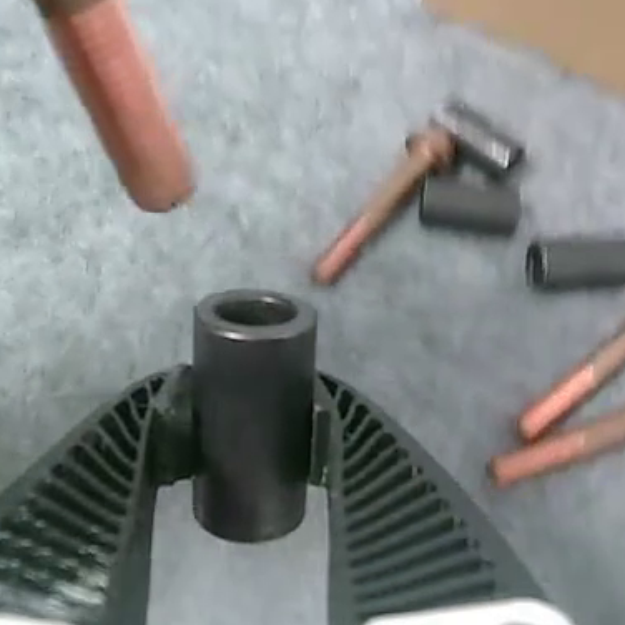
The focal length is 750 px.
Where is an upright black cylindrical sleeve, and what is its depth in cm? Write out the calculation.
Position in the image: (253, 418)
Edges: (254, 290), (254, 541)
Span in the image = 541 - 290 = 251 px
True span ≈ 4.2 cm
Distance from the camera = focal length · true span / span in the image = 750 · 4.2 / 251 = 12.5 cm
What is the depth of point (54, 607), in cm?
7.9
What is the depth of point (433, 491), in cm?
10.0
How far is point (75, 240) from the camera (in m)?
0.282
